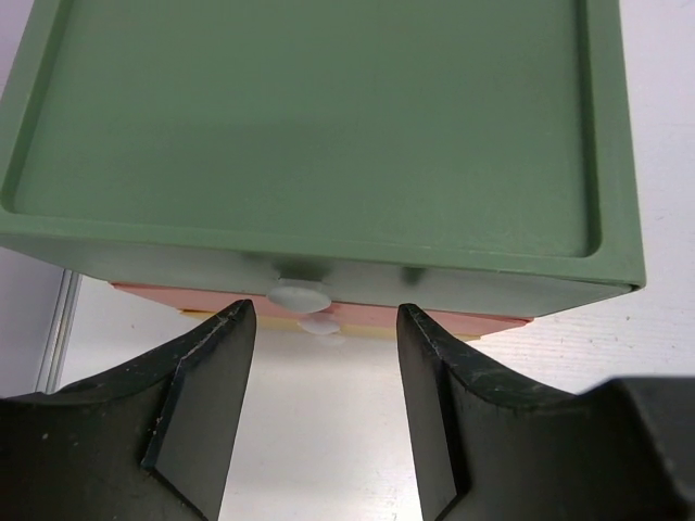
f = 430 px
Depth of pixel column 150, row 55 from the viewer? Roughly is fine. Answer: 13 centimetres
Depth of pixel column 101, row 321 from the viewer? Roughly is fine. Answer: 33 centimetres
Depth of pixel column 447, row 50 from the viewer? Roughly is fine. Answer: 13 centimetres
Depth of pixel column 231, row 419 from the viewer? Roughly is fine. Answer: 12 centimetres
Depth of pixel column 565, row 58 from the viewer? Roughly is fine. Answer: 12 centimetres
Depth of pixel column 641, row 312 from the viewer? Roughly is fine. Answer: 32 centimetres
